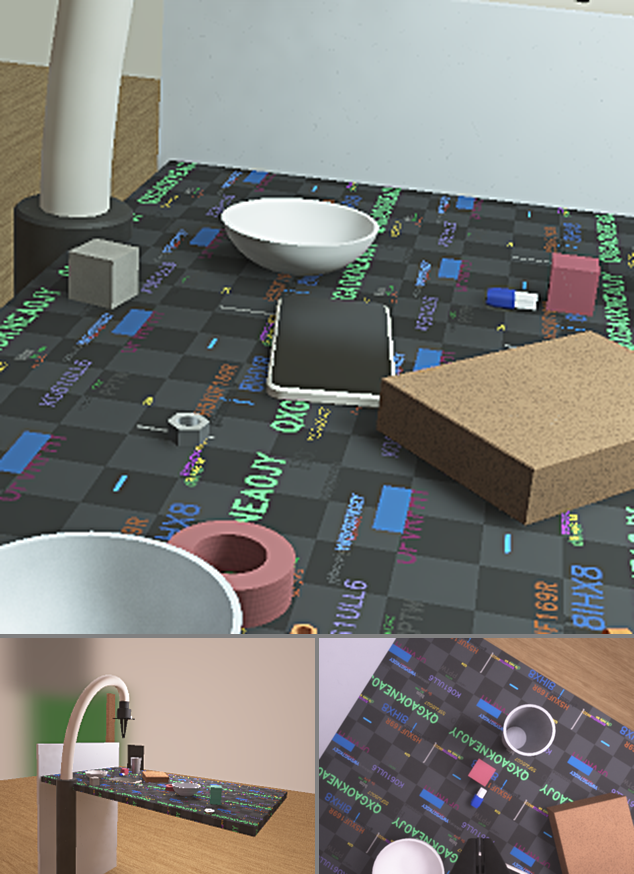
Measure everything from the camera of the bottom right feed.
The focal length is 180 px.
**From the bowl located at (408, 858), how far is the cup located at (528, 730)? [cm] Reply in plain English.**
The direct distance between the bowl located at (408, 858) and the cup located at (528, 730) works out to 30.4 centimetres.

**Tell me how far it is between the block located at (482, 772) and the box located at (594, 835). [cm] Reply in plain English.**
The direct distance between the block located at (482, 772) and the box located at (594, 835) works out to 20.4 centimetres.

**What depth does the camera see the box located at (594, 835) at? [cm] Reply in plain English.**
From the look of it, the box located at (594, 835) is 28.4 centimetres from the camera.

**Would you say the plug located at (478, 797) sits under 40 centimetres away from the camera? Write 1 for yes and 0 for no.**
1

